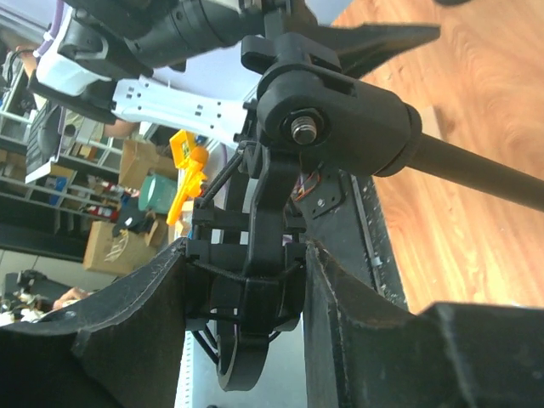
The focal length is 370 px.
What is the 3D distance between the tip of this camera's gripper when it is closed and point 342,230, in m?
0.386

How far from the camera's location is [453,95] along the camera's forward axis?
1.432 ft

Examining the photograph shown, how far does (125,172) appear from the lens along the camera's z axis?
3067mm

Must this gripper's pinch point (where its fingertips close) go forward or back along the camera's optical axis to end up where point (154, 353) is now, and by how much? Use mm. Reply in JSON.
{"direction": "back", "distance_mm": 58}

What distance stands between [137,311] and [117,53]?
27.3 centimetres

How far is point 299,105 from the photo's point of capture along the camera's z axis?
4.79 inches

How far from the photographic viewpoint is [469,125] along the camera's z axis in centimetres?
41.1

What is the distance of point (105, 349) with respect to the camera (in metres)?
0.063

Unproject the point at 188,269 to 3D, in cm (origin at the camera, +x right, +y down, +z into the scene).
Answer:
(-3.0, 2.3, 13.0)

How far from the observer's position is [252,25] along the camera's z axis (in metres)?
0.235

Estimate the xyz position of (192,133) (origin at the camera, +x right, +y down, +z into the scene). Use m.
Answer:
(-0.220, -0.193, 0.997)

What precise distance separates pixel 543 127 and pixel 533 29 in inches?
4.43

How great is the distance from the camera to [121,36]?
0.270 metres

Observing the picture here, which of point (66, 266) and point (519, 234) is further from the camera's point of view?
point (66, 266)

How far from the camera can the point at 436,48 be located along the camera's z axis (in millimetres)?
474

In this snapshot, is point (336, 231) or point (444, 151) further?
point (336, 231)

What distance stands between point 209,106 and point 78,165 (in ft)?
13.184

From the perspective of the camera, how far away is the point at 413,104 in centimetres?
48.0

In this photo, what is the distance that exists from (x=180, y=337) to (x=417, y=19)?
0.546 metres

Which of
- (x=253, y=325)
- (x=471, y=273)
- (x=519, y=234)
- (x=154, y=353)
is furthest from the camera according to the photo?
(x=471, y=273)

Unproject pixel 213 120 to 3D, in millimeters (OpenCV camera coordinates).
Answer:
(-81, -115, 499)

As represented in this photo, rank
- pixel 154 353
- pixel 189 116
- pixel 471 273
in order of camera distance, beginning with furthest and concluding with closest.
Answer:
pixel 189 116, pixel 471 273, pixel 154 353

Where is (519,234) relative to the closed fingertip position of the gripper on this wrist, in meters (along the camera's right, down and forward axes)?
(0.241, 0.011, 0.195)

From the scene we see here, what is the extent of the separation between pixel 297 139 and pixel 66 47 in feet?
0.919

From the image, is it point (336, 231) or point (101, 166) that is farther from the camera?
point (101, 166)

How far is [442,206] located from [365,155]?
311 millimetres

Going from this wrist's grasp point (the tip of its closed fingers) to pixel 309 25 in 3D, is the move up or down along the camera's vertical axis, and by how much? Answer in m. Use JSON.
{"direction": "up", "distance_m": 0.120}
